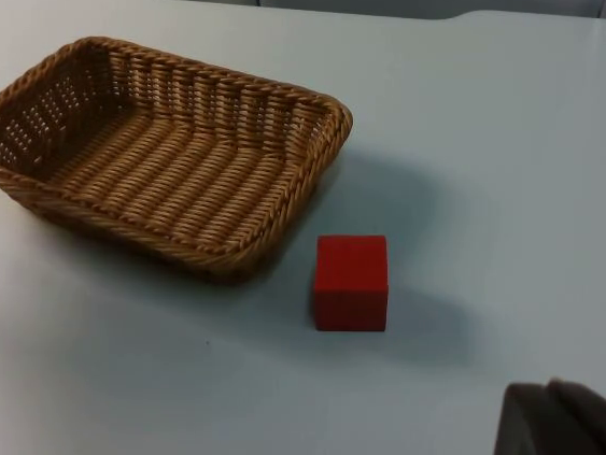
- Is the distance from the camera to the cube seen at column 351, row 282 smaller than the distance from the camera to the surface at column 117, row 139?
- Yes
